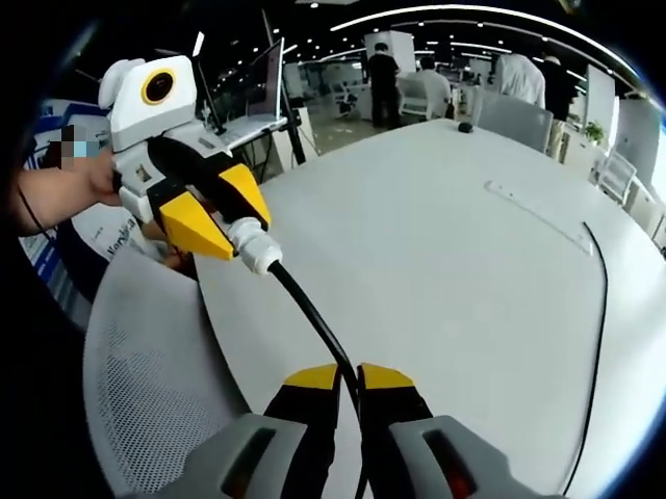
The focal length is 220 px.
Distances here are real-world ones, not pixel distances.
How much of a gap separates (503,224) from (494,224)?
0.79 inches

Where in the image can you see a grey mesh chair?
(146, 384)

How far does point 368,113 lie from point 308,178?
3.670 metres

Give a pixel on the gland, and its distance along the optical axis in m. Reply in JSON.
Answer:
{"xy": [257, 245], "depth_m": 0.101}

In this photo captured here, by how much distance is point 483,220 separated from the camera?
0.323 metres

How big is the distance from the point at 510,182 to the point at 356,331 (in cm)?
50.9

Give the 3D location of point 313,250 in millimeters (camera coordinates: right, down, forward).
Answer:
(-43, -12, 334)

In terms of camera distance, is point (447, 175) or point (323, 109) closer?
point (447, 175)

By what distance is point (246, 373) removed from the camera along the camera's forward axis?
21.1 centimetres

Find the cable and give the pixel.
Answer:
[308,308]

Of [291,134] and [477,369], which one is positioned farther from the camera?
[291,134]

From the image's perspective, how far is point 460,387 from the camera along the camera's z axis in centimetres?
16.8

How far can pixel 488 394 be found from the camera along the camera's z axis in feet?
0.502

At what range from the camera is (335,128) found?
11.276ft

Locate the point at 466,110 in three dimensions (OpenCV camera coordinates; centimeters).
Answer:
(252.2, -298.1, 318.9)

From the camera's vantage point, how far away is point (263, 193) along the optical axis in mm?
498

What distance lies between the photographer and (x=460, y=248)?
11.42 inches

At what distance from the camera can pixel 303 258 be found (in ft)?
1.067

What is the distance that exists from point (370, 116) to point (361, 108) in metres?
0.281

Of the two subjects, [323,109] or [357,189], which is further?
[323,109]
